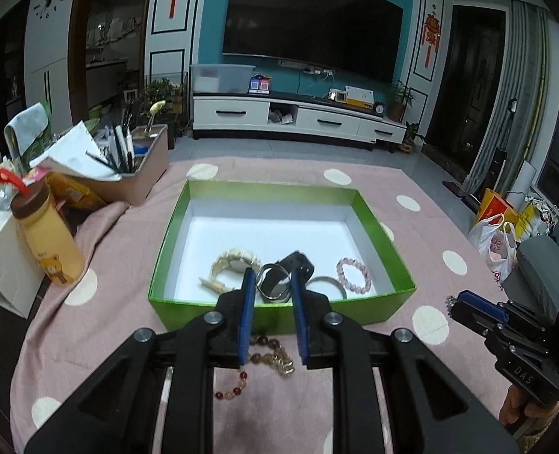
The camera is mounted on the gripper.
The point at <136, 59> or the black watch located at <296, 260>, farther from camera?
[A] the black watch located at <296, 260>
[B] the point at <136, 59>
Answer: B
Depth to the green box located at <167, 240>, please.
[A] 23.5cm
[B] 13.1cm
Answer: A
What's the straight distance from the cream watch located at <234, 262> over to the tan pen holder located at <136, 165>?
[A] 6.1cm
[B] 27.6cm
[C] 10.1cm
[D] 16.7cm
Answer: B
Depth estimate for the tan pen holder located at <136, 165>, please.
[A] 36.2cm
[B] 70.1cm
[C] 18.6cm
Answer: A
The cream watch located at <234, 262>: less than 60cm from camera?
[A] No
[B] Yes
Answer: B
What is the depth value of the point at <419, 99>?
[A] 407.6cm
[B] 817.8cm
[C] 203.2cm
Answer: C
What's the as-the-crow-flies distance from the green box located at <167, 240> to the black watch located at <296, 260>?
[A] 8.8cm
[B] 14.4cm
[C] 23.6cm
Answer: B
